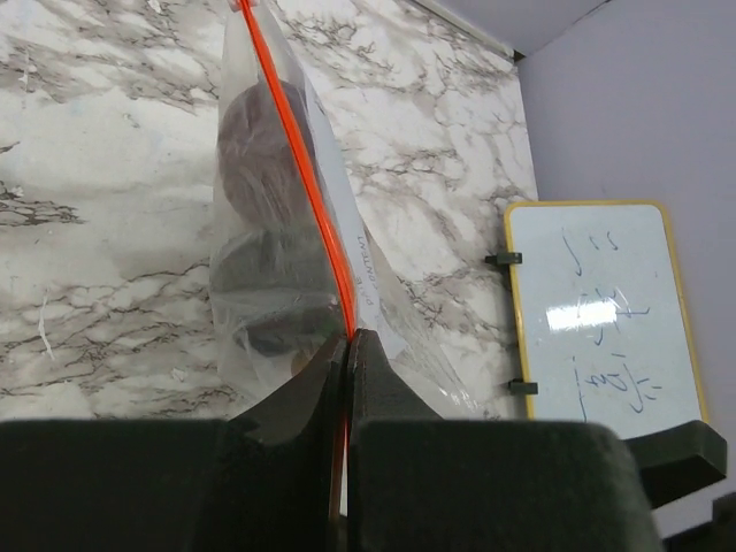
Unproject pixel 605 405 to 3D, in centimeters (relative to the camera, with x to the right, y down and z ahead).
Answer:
(26.2, 13.8, 50.3)

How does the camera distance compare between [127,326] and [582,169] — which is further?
[582,169]

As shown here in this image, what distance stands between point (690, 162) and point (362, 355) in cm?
60.7

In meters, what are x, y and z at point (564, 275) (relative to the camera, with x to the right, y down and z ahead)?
(0.226, -0.008, 0.529)

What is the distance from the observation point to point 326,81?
441 millimetres

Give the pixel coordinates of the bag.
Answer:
(247, 265)

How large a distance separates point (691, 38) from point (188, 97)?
1.953 ft

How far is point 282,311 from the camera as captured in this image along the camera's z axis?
18.3 centimetres

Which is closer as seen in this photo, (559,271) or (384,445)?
(384,445)

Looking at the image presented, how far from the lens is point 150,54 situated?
13.22 inches

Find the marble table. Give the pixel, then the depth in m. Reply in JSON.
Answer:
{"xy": [92, 173], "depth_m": 0.296}

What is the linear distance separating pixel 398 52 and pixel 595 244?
12.83 inches

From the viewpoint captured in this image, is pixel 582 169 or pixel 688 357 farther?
pixel 582 169

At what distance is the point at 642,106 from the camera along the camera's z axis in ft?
1.942

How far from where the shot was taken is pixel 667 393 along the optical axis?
0.514 metres

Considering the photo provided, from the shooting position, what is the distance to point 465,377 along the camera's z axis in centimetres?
48.0

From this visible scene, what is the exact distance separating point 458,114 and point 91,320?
0.469 m

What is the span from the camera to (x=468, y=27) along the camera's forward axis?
2.067 feet

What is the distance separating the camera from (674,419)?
0.508 m

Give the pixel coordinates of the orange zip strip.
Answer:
(301, 150)
